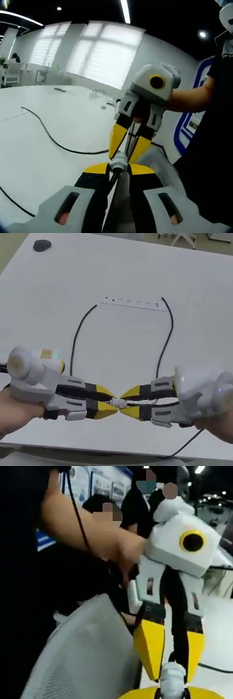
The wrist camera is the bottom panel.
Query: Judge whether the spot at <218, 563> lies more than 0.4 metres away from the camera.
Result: Yep
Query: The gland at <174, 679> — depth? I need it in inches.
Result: Somewhere near 3.9 inches.
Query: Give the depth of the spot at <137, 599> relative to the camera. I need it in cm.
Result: Estimated at 15.5 centimetres.
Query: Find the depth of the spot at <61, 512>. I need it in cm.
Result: Maybe 30.7 centimetres.
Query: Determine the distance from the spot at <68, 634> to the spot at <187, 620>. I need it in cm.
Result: Somewhere around 20.1 centimetres.
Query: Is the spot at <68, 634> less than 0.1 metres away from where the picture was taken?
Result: Nope
